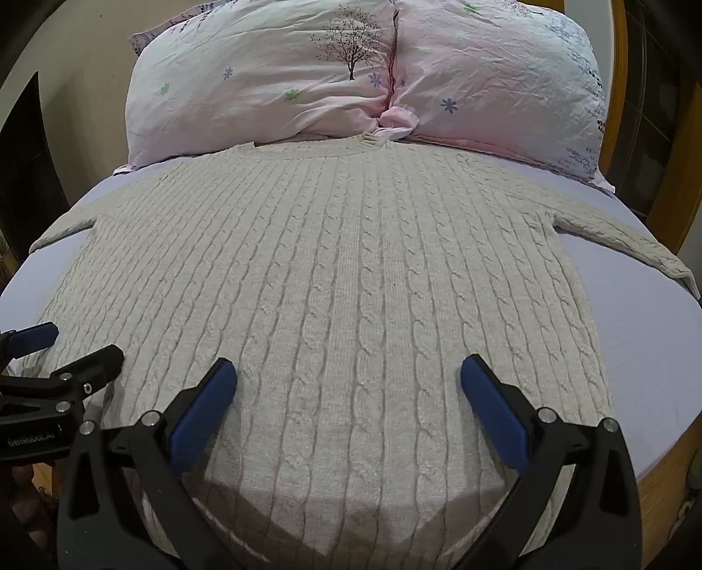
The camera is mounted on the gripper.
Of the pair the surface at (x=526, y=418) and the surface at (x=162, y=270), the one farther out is the surface at (x=162, y=270).
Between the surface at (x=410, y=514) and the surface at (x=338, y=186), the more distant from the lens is the surface at (x=338, y=186).
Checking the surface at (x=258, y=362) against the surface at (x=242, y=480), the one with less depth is the surface at (x=242, y=480).
